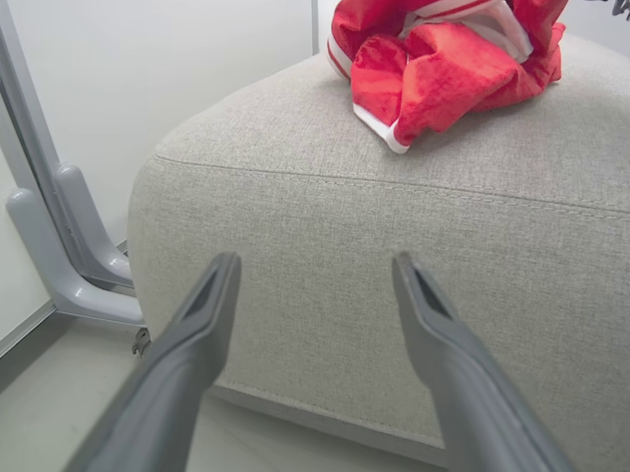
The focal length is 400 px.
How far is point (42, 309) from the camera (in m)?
0.54
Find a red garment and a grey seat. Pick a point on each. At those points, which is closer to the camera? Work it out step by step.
Red garment: at (445, 36), depth ≈ 24.8 cm
Grey seat: at (622, 223), depth ≈ 22.0 cm
Depths: 22.0 < 24.8
Closer: grey seat
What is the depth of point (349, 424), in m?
0.36
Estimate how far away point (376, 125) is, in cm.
28.6
